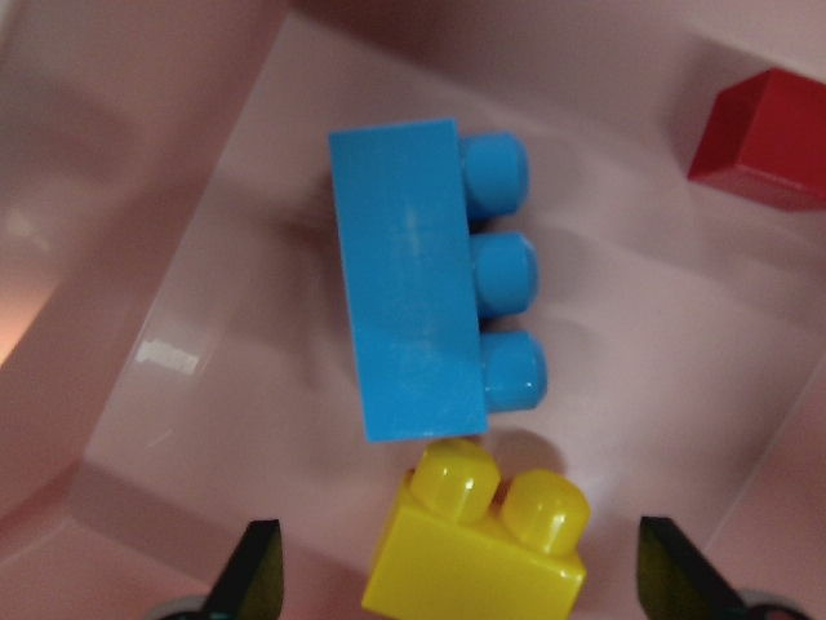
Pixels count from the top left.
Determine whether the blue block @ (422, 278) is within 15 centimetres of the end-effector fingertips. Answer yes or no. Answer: yes
